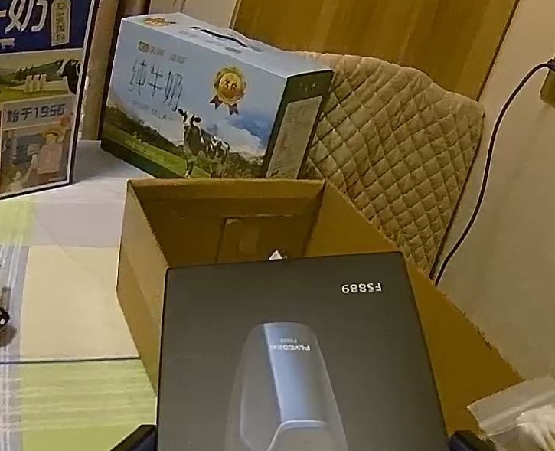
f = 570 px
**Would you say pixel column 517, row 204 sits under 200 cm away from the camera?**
yes

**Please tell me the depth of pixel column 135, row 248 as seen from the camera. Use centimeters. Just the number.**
47.4

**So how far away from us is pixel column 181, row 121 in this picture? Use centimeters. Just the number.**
72.9

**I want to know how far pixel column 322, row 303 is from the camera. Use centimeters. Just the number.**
16.2

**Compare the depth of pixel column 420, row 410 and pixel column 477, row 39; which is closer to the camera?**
pixel column 420, row 410

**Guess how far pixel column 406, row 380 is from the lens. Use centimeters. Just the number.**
14.1

